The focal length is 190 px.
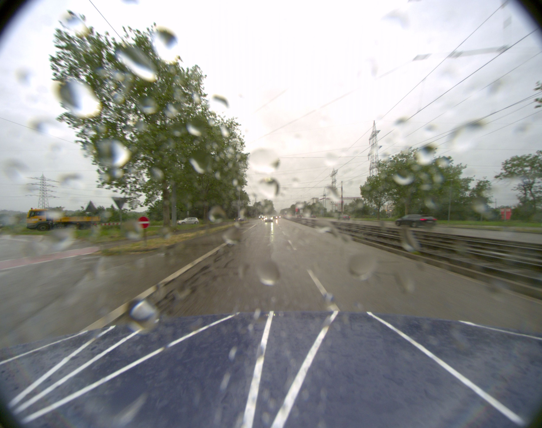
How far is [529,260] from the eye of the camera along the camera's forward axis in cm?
630

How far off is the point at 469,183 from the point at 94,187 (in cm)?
6948

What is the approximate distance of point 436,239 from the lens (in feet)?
37.8

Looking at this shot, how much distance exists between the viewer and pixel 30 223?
2435 centimetres

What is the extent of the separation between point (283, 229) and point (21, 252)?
57.9 feet

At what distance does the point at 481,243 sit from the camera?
9.83 meters

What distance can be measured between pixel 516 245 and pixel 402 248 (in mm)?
4510

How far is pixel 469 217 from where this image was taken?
1735 inches

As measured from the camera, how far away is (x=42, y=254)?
9.51 metres

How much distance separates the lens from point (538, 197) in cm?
3703

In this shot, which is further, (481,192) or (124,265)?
(481,192)

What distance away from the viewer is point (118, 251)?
868cm

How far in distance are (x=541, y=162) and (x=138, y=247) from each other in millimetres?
70885

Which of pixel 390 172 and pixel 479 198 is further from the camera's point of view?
pixel 479 198

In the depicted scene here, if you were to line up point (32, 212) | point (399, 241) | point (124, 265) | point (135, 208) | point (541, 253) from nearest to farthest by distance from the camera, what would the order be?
point (124, 265), point (541, 253), point (399, 241), point (135, 208), point (32, 212)

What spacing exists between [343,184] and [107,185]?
57.4 metres

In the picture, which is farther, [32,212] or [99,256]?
[32,212]

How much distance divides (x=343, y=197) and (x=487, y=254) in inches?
2144

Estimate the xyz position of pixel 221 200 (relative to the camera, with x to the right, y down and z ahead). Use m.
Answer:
(-7.39, -2.37, 28.08)

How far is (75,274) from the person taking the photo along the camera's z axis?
5.87 metres

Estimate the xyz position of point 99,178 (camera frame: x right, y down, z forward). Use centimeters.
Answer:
(-1352, -298, 1491)

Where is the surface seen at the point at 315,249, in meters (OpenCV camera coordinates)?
(2.05, 1.55, 8.90)

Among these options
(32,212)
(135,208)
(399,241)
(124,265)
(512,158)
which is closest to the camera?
(124,265)
